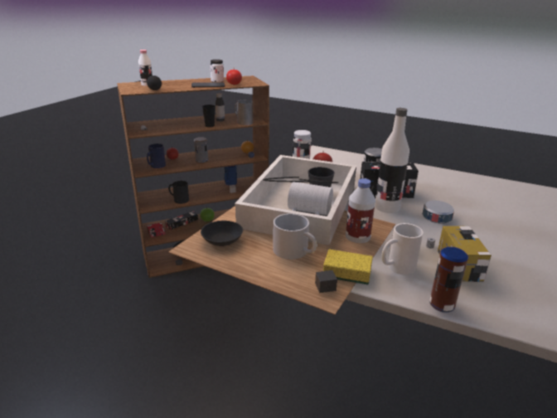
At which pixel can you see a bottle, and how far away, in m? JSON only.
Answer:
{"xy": [393, 167], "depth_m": 1.219}

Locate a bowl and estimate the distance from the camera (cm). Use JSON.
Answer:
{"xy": [221, 232], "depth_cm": 116.0}

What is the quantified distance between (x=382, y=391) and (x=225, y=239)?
3.504 feet

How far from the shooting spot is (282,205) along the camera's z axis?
1.310m

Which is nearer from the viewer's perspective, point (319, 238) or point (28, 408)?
point (319, 238)

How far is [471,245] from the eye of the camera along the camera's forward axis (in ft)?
3.271

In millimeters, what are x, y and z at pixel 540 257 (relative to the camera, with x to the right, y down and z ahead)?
(662, 122, 1090)

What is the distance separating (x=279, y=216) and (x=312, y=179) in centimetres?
27.9

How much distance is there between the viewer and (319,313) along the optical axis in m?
2.164

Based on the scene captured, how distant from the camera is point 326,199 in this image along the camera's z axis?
119.4 centimetres

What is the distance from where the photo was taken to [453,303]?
891mm

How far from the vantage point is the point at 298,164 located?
1.457m

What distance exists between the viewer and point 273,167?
4.558 ft

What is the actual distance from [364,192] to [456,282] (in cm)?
32.1

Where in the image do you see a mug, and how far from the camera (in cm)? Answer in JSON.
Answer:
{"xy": [292, 240], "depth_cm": 103.8}

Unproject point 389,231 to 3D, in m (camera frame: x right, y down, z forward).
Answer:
(0.302, 0.062, 1.187)

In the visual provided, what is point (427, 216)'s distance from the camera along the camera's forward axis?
1246mm

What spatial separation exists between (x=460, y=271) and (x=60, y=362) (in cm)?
172.8

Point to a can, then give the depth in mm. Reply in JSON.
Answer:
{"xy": [448, 279], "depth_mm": 862}

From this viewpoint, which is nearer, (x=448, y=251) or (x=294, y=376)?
(x=448, y=251)

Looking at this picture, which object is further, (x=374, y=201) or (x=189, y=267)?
(x=189, y=267)
